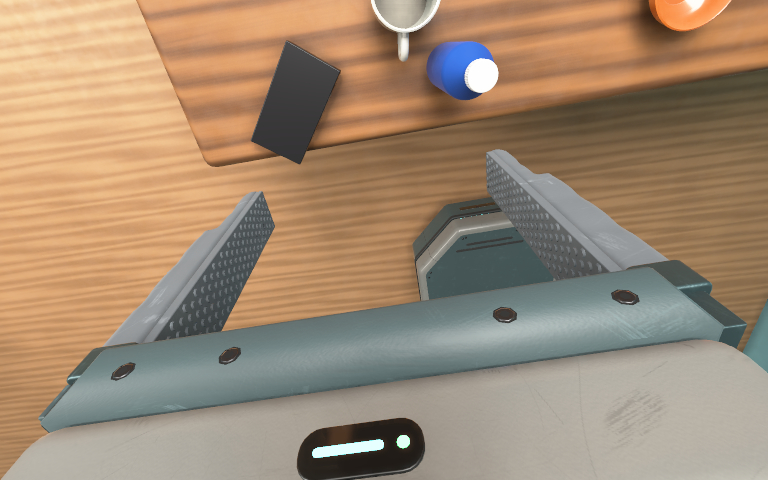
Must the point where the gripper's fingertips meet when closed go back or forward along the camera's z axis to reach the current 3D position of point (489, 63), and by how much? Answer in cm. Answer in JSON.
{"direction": "forward", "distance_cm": 17.4}

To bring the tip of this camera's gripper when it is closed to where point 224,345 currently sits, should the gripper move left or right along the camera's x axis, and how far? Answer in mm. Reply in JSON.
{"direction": "left", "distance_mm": 31}

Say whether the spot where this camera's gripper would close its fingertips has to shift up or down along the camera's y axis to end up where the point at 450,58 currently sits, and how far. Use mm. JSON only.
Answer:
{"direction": "up", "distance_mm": 193}

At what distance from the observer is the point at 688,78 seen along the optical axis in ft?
1.947

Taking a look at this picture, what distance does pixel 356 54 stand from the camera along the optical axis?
55.7 centimetres

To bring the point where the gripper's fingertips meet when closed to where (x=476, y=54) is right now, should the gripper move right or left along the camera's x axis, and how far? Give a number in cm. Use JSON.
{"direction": "right", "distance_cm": 11.4}

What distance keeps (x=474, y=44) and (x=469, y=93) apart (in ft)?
0.181

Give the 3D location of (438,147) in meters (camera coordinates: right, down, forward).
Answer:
(0.213, -0.362, 1.377)

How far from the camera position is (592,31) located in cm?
55.3

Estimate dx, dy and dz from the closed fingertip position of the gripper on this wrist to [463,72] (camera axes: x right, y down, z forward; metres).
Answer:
(0.098, -0.168, 0.207)

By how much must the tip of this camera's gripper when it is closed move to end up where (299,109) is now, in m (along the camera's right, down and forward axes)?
(-0.133, -0.185, 0.369)

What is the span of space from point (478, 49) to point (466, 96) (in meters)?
0.053

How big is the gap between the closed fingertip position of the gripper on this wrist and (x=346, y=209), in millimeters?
1299

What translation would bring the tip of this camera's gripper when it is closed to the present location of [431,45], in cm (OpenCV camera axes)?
(8.0, -27.8, 34.8)

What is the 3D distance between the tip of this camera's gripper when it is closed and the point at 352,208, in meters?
1.295

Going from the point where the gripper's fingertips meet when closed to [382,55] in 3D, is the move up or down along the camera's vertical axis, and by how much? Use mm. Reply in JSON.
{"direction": "up", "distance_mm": 264}

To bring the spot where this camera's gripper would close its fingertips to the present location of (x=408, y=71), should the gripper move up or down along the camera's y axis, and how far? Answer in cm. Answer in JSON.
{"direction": "up", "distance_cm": 24.5}

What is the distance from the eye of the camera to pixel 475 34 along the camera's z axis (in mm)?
549

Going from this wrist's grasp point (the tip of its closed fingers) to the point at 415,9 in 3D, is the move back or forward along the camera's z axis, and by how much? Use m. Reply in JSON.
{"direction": "forward", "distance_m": 0.319}

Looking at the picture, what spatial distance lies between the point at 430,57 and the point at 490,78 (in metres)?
0.189
